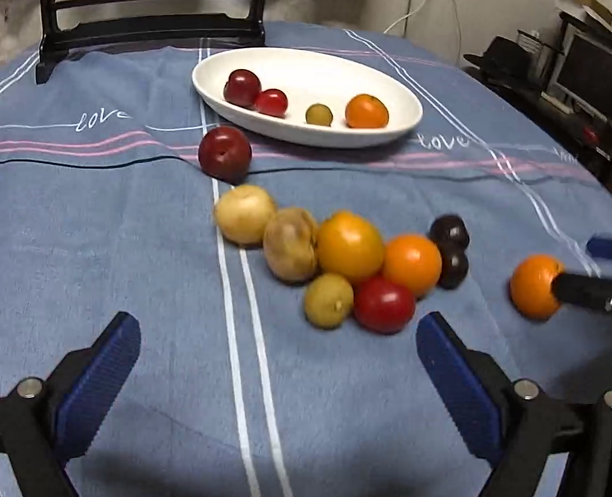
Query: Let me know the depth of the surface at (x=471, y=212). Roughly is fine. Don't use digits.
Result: Twenty-nine centimetres.
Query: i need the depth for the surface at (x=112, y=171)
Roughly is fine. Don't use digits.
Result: Twenty-five centimetres.
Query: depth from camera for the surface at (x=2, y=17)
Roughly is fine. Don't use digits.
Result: Sixty-nine centimetres.
